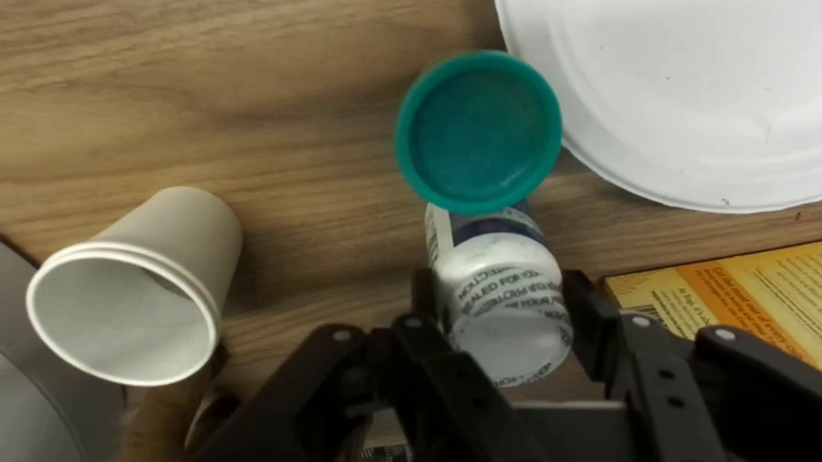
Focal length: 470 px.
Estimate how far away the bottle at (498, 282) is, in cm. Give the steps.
Physical span ≈ 5.7 cm
Opposite edges: (488, 214), (514, 386)
Apparent span = √((514 - 488)² + (386 - 214)²) = 174 px
Distance = focal length × physical span / apparent span = 470 × 5.7 / 174 = 15.4 cm
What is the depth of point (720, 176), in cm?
19.3
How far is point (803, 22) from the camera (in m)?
0.18
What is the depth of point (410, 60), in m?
0.18
